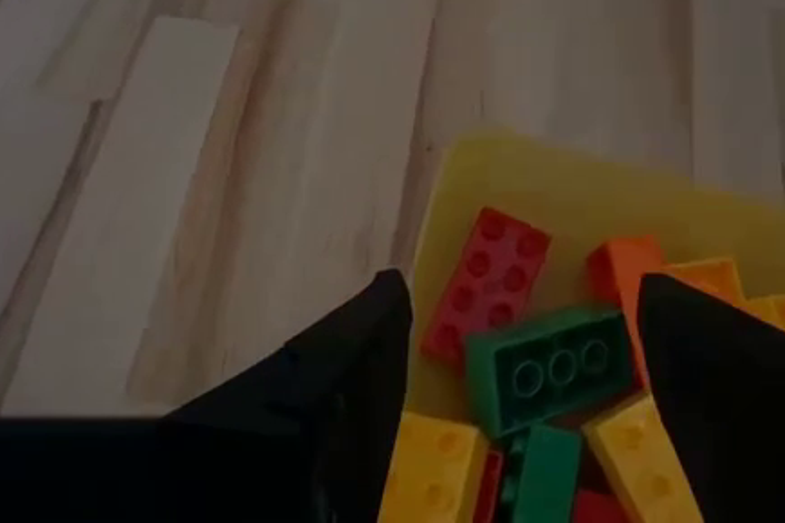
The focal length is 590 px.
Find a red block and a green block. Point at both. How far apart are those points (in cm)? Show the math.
Red block: pixel (482, 305), depth ≈ 22.8 cm
Green block: pixel (547, 367), depth ≈ 20.9 cm
Difference across the image ≈ 3.0 cm
Depth difference = 22.8 - 20.9 = 1.9 cm
Total distance = √(difference across the image² + depth difference²) = √(3.0² + 1.9²) = 3.6 cm
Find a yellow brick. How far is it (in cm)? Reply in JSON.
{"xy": [443, 448], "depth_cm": 19.3}
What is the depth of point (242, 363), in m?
0.235
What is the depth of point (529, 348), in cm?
21.2
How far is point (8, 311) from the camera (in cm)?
23.2
